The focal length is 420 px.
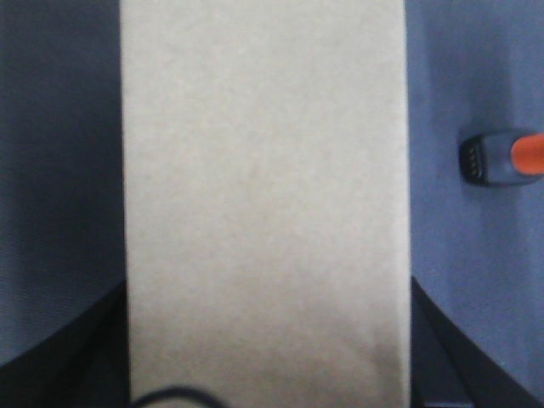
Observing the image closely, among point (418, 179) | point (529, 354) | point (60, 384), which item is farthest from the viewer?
point (529, 354)

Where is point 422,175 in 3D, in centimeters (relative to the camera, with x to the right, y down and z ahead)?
(12.7, -0.8, 33.9)

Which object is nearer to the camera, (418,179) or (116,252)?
(116,252)

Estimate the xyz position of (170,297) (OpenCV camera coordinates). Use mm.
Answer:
(-17, 20, 77)

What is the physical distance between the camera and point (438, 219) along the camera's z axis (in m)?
0.343

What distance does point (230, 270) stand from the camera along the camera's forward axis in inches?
3.02

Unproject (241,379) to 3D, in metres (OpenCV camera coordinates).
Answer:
(-0.004, 0.034, 0.074)

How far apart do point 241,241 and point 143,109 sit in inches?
1.24

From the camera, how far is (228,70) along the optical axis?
0.080 m

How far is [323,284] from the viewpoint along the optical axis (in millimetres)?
75

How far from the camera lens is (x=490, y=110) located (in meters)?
0.383

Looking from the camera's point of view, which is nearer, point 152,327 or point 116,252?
point 152,327

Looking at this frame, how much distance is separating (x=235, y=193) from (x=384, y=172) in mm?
28

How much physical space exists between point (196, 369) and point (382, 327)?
34 mm

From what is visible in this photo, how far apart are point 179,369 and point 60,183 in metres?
0.180

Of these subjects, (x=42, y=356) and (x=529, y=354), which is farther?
(x=529, y=354)

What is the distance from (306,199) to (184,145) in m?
0.025

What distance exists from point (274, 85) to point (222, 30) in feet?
0.048

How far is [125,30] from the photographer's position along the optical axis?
0.080m

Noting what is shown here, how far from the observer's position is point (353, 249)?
7.6 cm

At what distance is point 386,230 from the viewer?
0.077m

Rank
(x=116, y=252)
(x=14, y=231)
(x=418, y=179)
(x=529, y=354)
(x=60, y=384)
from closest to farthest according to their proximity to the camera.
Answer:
(x=60, y=384), (x=14, y=231), (x=116, y=252), (x=418, y=179), (x=529, y=354)

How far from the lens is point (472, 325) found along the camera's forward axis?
1.159 feet
